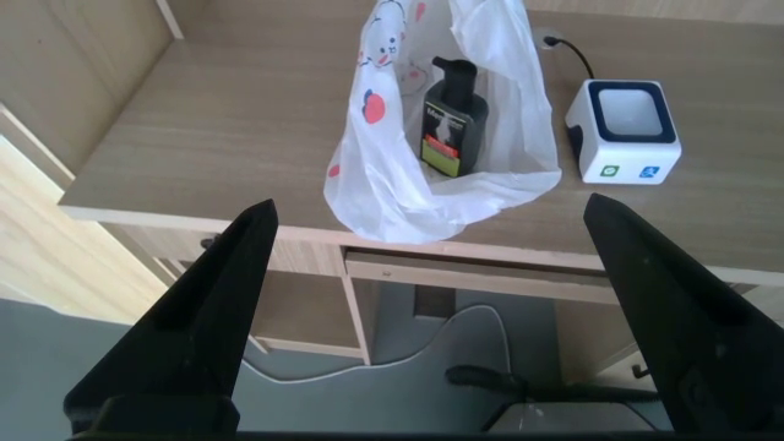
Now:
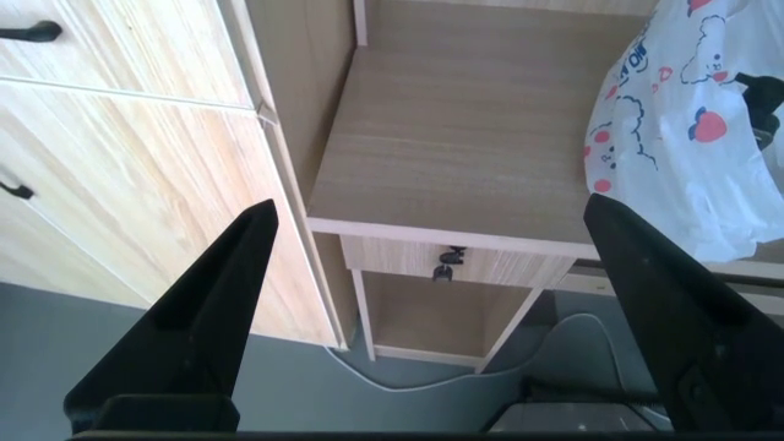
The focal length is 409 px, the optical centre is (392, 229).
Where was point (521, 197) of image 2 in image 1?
[272, 184]
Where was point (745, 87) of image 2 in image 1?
[440, 70]
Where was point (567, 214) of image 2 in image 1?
[311, 200]
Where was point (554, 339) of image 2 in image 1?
[448, 331]
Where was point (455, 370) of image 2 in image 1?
[346, 362]
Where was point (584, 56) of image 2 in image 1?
hidden
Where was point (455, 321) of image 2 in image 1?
[340, 313]
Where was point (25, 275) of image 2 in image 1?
out of view
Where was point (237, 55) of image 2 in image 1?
out of view
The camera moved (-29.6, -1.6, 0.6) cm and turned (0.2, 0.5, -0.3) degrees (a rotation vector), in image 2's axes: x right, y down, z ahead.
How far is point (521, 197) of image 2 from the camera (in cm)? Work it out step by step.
In image 1: (272, 184)
Lens distortion: small
Corrected for the turn = (272, 184) rotated by (-0.2, -0.5, 0.3) degrees = (268, 185)
Shift in x = 268 - 521 = -253 px
Pixels from centre = 268 - 392 = -124 px
Depth = (focal length * move right - pixels from centre * move ahead) / shift = (409 * (-29.6) - (-124) * 0.6) / (-253) = (-12106.4 - (-74.4)) / (-253) = -12032 / (-253) = 47.6 cm
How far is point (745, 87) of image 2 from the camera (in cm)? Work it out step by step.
In image 1: (440, 70)
Lens distortion: small
Corrected for the turn = (440, 70) rotated by (-0.2, -0.5, 0.3) degrees = (437, 72)
Shift in x = 437 - 745 = -308 px
Pixels from centre = 437 - 392 = 45 px
Depth = (focal length * move right - pixels from centre * move ahead) / shift = (409 * (-29.6) - 45 * 0.6) / (-308) = (-12106.4 - 27) / (-308) = -12133.4 / (-308) = 39.4 cm
